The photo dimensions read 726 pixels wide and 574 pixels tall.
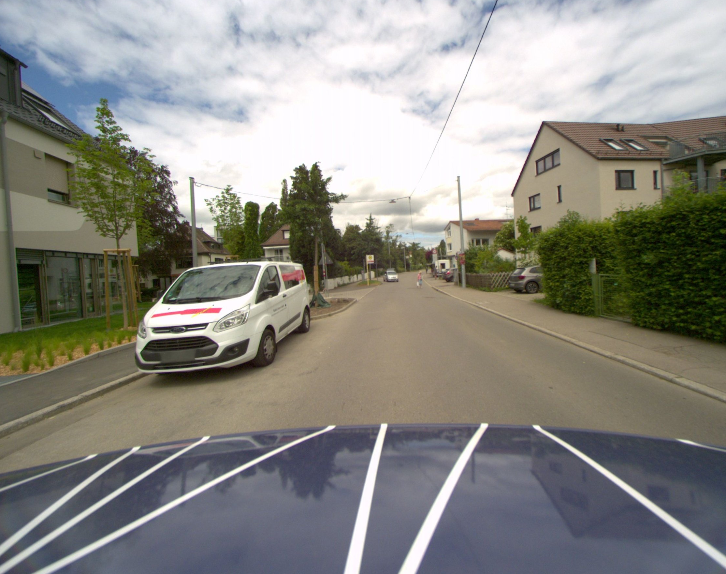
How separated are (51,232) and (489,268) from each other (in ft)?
69.5

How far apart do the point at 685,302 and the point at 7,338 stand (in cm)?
1640

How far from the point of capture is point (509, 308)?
11332 mm

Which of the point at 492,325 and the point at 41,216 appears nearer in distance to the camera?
the point at 492,325

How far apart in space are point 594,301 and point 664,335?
209cm

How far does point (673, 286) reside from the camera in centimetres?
521

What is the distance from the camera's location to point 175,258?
39.1 meters

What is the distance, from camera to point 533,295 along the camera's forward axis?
47.3ft

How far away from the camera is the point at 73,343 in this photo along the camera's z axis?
7.90 m

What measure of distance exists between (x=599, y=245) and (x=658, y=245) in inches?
101

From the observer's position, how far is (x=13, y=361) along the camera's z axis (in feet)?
22.2

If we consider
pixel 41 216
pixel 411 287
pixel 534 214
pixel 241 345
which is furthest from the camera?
pixel 411 287

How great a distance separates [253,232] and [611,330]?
27.6m

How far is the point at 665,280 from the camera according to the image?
5.37 metres

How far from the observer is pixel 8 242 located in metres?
10.0

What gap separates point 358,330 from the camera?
8.73 meters

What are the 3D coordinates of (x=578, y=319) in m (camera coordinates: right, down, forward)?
(6.29, 0.95, 8.22)

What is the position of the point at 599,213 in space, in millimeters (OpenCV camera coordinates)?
(15808, -4900, 18416)

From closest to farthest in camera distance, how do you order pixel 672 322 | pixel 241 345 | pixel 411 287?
pixel 241 345
pixel 672 322
pixel 411 287

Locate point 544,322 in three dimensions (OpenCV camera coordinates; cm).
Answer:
(538, 104, 843)

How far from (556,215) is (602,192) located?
4.09m

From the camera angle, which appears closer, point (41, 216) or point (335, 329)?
point (335, 329)

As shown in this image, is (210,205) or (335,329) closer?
(335,329)
